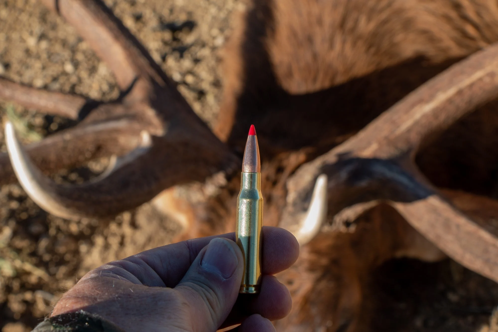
Where along the depth axis is the brass cartridge case @ (250, 230), counting from the camera? Tell me briefly.
Answer:
About 30.1 cm from the camera.
I'm wondering whether the brass cartridge case @ (250, 230) is less wide than 3 cm. (Y/N)
Answer:
Y.
Report the longest visible dimension of the brass cartridge case @ (250, 230). Tell me briefly.
Answer:
5.1 cm, roughly.
